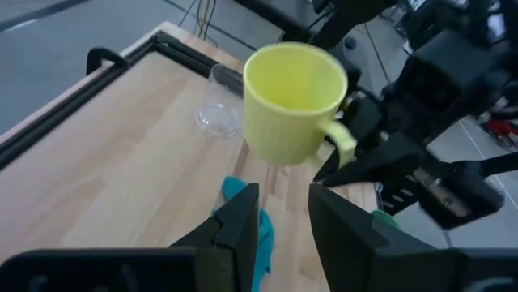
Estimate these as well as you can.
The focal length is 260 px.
Along the approach vector, what's the offset from the TCP to the mug at column 289, row 113? Report lengths in inches. Tell me briefly.
Answer: 3.7 inches.
What planar nudge makes the fingers point straight at the mug at column 289, row 113? Report lengths in inches. Answer in a sentence.
Answer: Go 0.4 inches right and 0.5 inches up.
